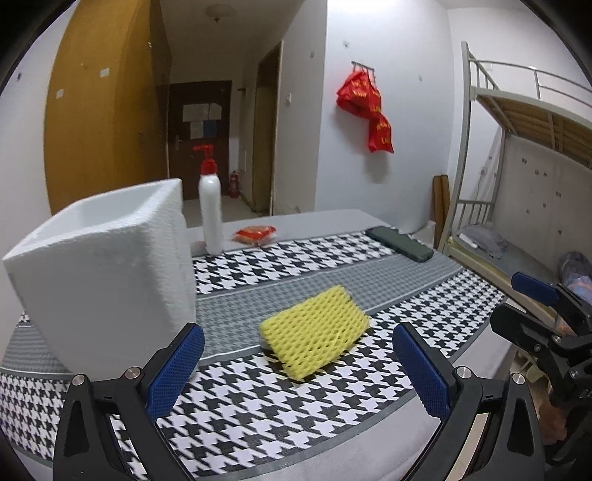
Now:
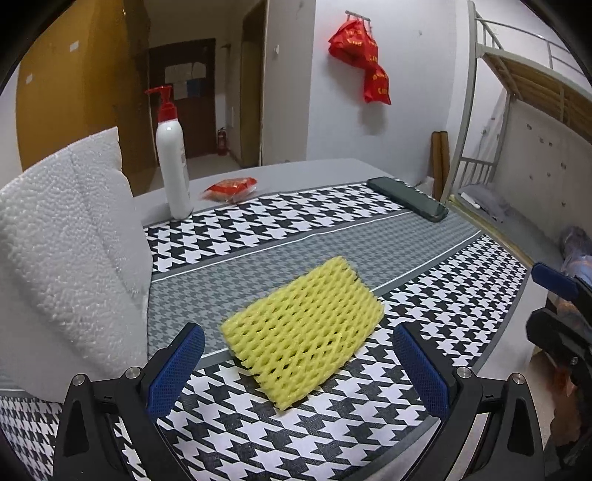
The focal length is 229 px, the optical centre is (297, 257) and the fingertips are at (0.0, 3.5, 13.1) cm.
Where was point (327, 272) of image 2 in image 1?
[330, 295]
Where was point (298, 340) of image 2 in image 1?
[309, 336]
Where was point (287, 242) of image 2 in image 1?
[301, 277]
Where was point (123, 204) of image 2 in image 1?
[185, 239]
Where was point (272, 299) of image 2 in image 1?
[293, 310]
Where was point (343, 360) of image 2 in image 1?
[340, 351]
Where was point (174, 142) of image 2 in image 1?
[215, 193]
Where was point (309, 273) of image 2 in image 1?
[318, 295]
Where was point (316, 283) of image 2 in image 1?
[322, 301]
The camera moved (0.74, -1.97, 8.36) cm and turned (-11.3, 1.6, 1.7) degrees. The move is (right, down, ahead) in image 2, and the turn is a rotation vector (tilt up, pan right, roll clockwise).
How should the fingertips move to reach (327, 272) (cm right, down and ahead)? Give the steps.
In image 1: (330, 295)
Lens distortion: small
Without the rotation = (330, 295) rotated by (11.3, -1.6, -1.7) degrees = (324, 249)
Parallax in y = 249 - 272 = -23 px
Pixels from centre = 249 - 257 = -8 px
Depth = (focal length * move down - pixels from centre * move ahead) / parallax = (229 * (-1.97) - (-8) * 8.36) / (-23) = (-451.13 - (-66.88)) / (-23) = -384.25 / (-23) = 16.7 cm
Right of the camera = (x - centre x) * depth / focal length = (327 - 297) * 16.7 / 229 = 2.2 cm
Down from the camera = (y - centre y) * depth / focal length = (272 - 257) * 16.7 / 229 = 1.1 cm
Offset = (right, down, depth) - fingertips = (2.2, 1.1, 16.7) - (0.0, 3.5, 13.1) = (2.2, -2.4, 3.6) cm
Between the fingers? no
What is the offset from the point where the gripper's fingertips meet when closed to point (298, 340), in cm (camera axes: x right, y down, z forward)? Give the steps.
In image 1: (309, 336)
Lens distortion: small
Without the rotation = (309, 336) rotated by (11.3, -1.6, -1.7) degrees = (304, 288)
Parallax in y = 288 - 340 = -52 px
Pixels from centre = 288 - 257 = 31 px
Depth = (focal length * move down - pixels from centre * move ahead) / parallax = (229 * (-1.97) - 31 * 8.36) / (-52) = (-451.13 - 259.16) / (-52) = -710.29 / (-52) = 13.7 cm
Right of the camera ~ 0.0 cm
Down from the camera ~ 5.2 cm
Offset = (right, down, depth) - fingertips = (0.0, 5.2, 13.7) - (0.0, 3.5, 13.1) = (0.0, 1.7, 0.6) cm
Between the fingers? no
